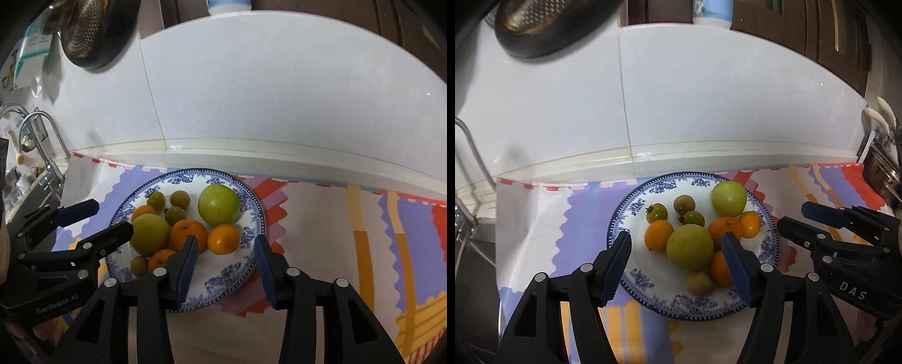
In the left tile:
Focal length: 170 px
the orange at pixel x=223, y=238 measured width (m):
0.03
